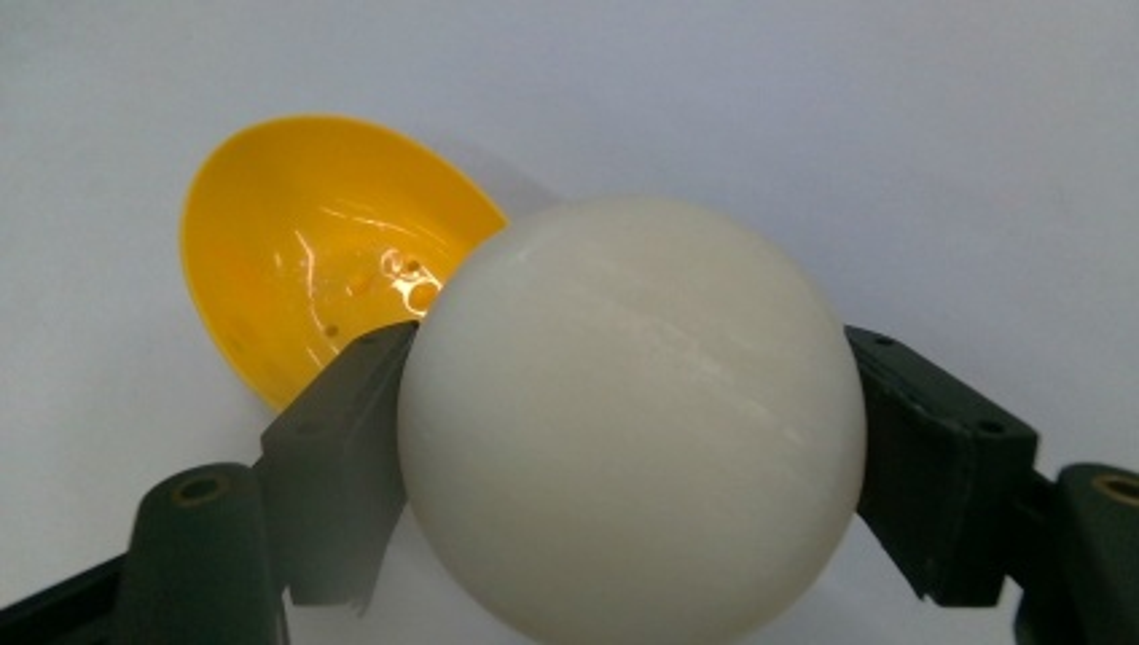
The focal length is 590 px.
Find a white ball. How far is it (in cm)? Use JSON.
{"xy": [635, 423], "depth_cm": 6.6}
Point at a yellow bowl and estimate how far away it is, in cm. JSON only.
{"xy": [334, 221], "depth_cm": 18.6}
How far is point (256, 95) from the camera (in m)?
0.253
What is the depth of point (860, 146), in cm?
22.1
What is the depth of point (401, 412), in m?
0.076
